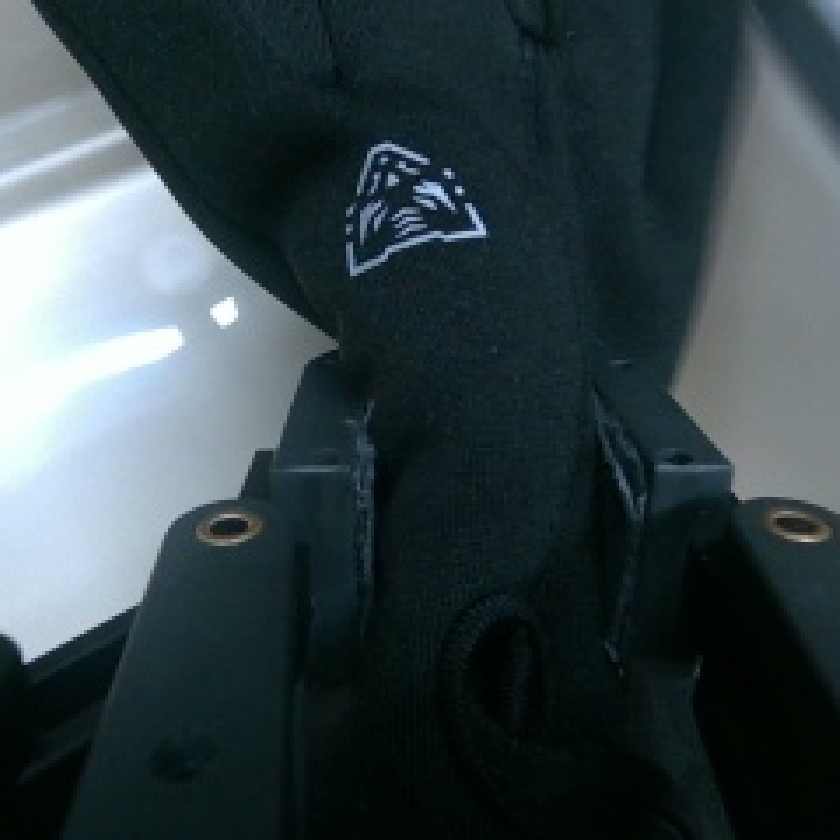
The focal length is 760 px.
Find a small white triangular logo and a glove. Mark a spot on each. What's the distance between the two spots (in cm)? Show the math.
Small white triangular logo: at (411, 211), depth ≈ 9.4 cm
Glove: at (481, 351), depth ≈ 8.7 cm
Gap in the image plane ≈ 2.0 cm
Depth gap = 9.4 - 8.7 = 0.7 cm
Distance = sqrt(gap in the image plane^2 + depth gap^2) = sqrt(2.0^2 + 0.7^2) = 2.1 cm
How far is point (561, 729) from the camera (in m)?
0.082
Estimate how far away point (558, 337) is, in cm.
9.0
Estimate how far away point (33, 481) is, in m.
0.169
